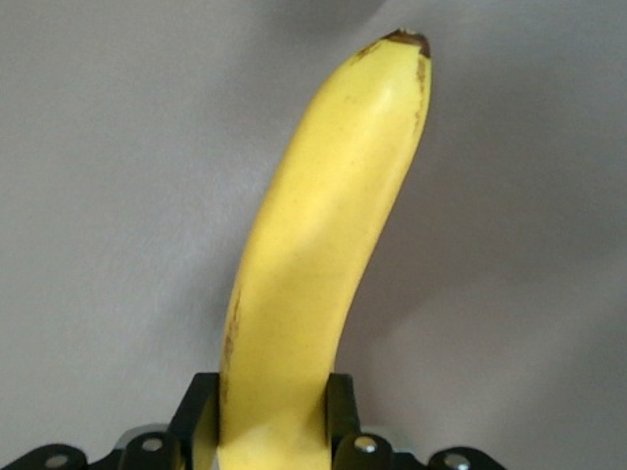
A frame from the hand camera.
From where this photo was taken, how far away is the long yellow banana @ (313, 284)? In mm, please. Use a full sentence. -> From the lens, the long yellow banana @ (313, 284) is about 140 mm away.
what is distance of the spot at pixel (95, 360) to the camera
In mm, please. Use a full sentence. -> The camera sees the spot at pixel (95, 360) at a depth of 218 mm.
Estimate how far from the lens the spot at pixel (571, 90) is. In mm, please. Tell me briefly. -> The depth of the spot at pixel (571, 90) is 189 mm.
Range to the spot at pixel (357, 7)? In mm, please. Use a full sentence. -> The photo places the spot at pixel (357, 7) at a depth of 188 mm.
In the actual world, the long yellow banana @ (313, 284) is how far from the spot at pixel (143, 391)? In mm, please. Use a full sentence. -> The Euclidean distance from the long yellow banana @ (313, 284) to the spot at pixel (143, 391) measures 118 mm.
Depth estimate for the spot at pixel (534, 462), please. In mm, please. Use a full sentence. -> Along the camera's viewing axis, the spot at pixel (534, 462) is 213 mm out.
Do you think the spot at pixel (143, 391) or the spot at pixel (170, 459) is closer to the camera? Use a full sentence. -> Out of the spot at pixel (143, 391) and the spot at pixel (170, 459), closest to the camera is the spot at pixel (170, 459).
